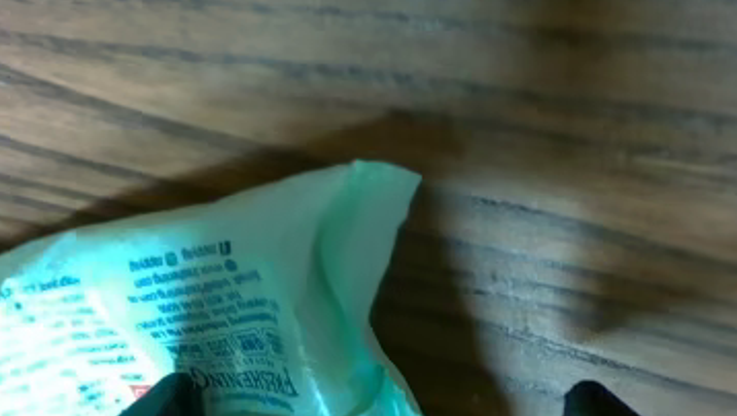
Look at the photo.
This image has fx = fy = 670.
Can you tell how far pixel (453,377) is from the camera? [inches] Pixel (453,377) sits about 4.5in away.
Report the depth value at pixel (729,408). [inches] It's roughly 4.1in from the lens.
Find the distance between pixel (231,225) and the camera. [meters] Around 0.096m.
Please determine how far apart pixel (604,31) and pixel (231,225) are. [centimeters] Somewhere around 5.7cm.
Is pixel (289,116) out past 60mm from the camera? Yes
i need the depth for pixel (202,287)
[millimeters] It's about 98mm away.
